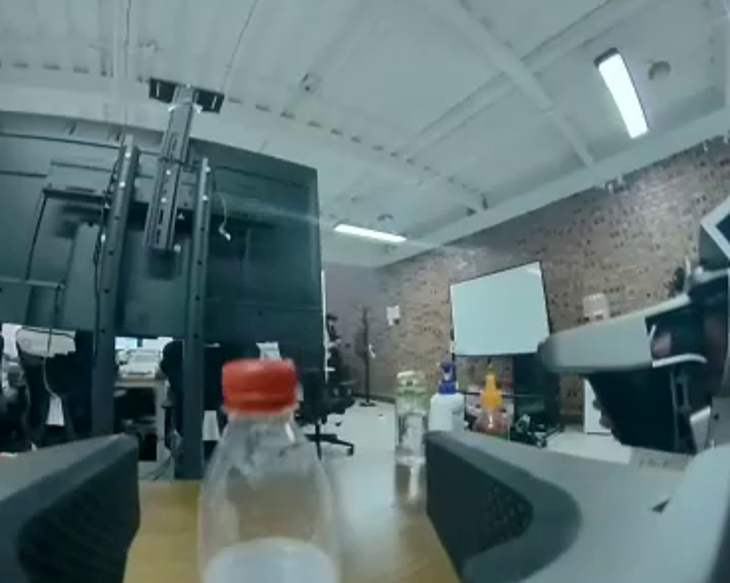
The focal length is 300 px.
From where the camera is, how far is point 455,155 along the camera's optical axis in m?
3.574

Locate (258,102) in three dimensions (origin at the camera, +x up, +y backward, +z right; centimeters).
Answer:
(173.6, -234.6, -88.2)

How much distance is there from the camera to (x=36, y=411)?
1.029 meters

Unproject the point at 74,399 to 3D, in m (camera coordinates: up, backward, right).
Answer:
(-0.651, -1.168, -1.624)

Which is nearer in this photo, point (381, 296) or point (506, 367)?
point (506, 367)

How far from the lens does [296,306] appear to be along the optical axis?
1.008 metres

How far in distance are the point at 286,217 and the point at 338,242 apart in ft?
15.124

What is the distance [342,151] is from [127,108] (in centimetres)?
215.4

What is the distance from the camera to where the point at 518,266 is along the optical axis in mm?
3588

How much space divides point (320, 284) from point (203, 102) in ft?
2.698

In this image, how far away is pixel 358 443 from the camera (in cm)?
312.7

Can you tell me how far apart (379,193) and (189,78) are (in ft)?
9.688

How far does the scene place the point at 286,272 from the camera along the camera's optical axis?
3.381 feet

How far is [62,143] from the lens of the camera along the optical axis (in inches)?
23.78

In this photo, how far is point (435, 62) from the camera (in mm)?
2176

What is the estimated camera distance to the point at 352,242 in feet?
18.560

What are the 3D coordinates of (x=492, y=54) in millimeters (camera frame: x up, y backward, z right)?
(1704, -1902, 1026)

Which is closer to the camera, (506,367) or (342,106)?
(342,106)

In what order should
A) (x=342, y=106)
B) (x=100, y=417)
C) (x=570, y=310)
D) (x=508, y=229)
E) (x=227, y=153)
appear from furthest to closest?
(x=508, y=229), (x=570, y=310), (x=342, y=106), (x=227, y=153), (x=100, y=417)

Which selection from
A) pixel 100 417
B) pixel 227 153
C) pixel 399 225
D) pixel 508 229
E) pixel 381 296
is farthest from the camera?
pixel 381 296

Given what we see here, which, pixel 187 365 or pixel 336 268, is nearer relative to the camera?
pixel 187 365

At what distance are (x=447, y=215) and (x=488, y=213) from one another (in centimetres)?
77.8

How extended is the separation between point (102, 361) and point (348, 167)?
3.547 meters
